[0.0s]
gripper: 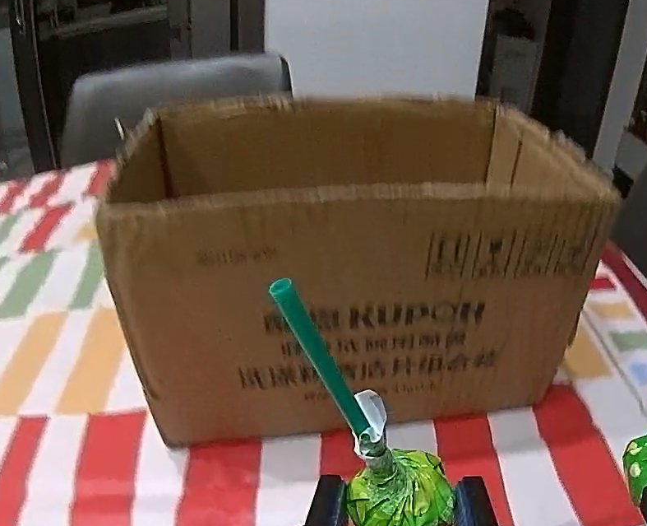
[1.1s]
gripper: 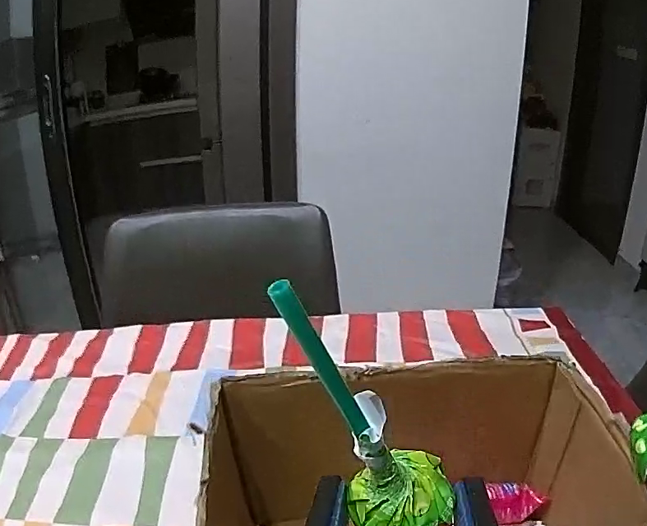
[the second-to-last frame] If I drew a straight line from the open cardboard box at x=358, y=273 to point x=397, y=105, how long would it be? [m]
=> 0.152 m
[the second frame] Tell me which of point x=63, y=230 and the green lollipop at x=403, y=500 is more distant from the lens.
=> point x=63, y=230
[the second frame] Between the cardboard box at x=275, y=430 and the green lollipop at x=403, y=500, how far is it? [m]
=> 0.226 m
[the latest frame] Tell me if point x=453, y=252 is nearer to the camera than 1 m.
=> no
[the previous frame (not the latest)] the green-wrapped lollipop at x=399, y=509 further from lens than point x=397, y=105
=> no
